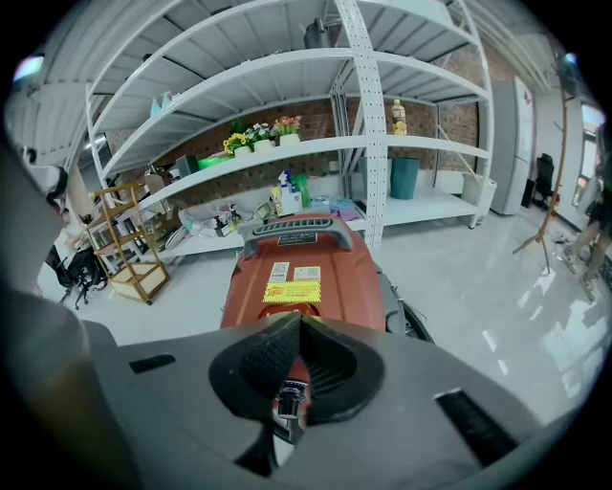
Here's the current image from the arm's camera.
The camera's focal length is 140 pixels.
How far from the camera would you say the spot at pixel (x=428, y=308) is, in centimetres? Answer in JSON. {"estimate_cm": 47.5}
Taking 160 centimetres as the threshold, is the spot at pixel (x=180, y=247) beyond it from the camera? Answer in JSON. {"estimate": false}
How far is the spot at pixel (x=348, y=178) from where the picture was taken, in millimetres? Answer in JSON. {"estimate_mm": 1140}
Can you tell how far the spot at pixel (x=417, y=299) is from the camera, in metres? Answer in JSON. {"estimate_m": 0.525}
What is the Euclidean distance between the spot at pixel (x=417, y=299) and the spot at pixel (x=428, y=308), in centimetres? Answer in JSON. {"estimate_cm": 6.6}
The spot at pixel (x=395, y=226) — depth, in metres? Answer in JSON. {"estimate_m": 0.992}
